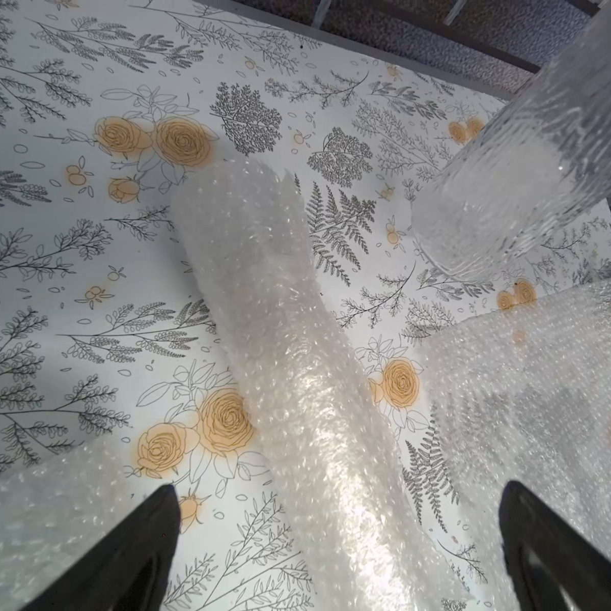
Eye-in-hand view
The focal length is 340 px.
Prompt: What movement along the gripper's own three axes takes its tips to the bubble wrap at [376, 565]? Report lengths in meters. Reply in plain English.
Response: 0.02m right, 0.12m down and 0.05m forward.

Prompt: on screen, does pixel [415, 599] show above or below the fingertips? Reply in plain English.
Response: Pixel [415, 599] appears below the fingertips in the image.

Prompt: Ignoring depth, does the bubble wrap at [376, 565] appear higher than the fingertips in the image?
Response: No.

